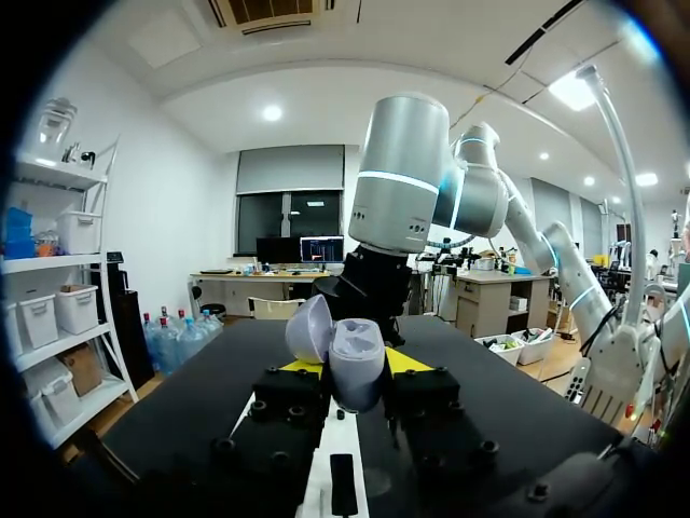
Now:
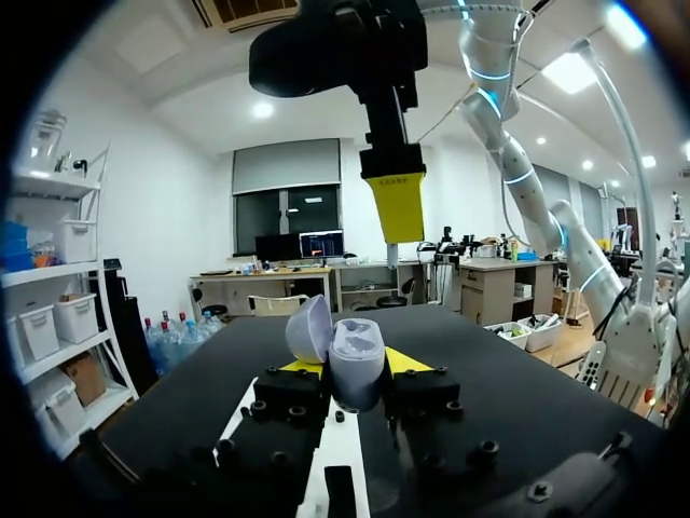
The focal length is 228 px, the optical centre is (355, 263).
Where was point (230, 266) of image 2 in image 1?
[230, 265]
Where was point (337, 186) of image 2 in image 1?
[340, 192]
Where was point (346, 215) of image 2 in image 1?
[347, 221]
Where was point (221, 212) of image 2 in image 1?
[224, 211]
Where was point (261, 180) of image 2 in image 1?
[265, 182]
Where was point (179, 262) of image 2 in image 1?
[180, 259]
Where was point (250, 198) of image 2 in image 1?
[254, 199]
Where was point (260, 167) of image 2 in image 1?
[265, 169]
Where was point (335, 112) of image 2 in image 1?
[343, 118]
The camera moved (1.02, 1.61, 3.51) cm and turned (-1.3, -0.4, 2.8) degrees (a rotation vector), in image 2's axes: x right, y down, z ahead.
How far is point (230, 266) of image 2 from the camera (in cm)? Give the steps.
Match in image 1: (230, 265)
Lens distortion: too large to triangulate
Depth ≈ 274.7 cm
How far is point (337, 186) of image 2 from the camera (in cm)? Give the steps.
Match in image 1: (340, 192)
Lens distortion: small
Without the rotation = (340, 192) rotated by (1.3, 0.4, -2.8) degrees = (338, 187)
Parallax in x = 338 − 337 = 1 px, too small to triangulate
Depth ≈ 289.4 cm
